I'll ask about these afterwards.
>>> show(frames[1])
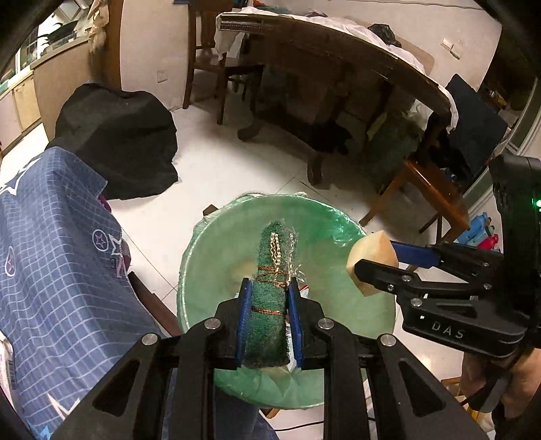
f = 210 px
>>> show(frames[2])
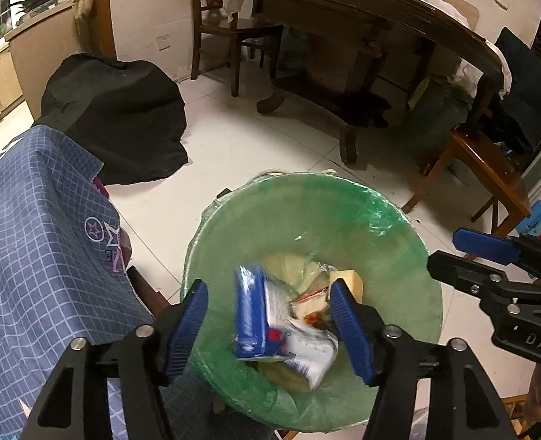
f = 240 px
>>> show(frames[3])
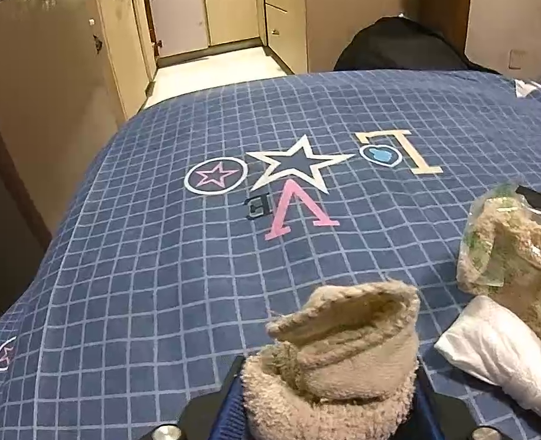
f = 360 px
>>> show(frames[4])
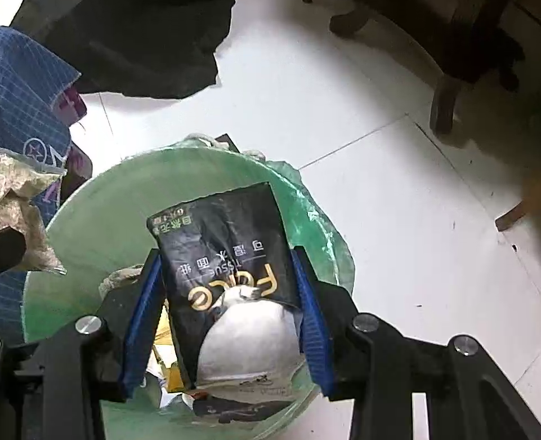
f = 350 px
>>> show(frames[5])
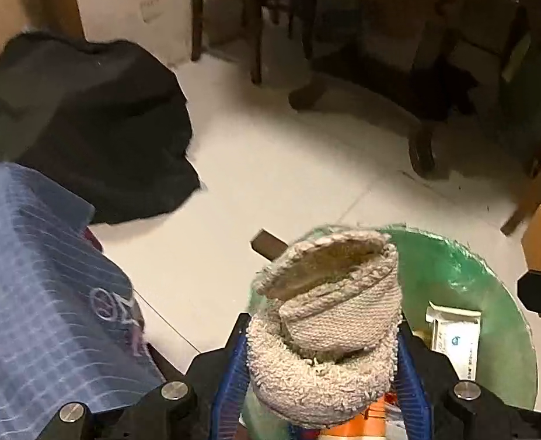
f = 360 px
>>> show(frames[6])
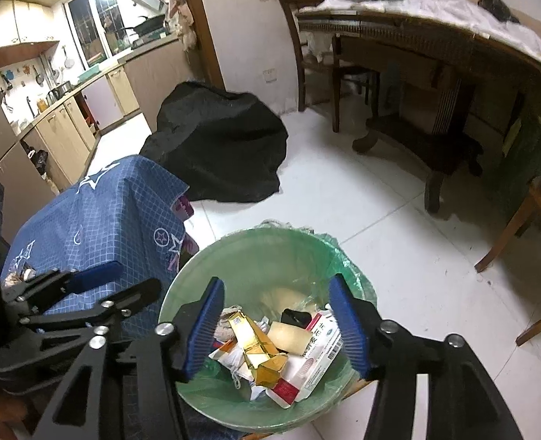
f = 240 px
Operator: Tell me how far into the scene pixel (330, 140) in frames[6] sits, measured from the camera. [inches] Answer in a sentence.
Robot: It's 50 inches away.
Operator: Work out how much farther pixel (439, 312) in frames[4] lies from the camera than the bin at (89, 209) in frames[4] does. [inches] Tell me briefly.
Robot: Approximately 16 inches.
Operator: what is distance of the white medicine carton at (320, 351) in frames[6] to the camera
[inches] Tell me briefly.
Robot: 9 inches or so.
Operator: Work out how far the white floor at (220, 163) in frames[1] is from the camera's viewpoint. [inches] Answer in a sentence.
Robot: It's about 39 inches away.
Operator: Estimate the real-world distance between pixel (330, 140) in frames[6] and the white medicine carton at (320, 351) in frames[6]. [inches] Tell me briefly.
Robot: Around 48 inches, point to point.
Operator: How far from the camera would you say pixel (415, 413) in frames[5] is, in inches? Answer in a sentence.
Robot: The depth is 3 inches.
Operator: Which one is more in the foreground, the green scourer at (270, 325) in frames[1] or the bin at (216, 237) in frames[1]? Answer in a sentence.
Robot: That would be the green scourer.
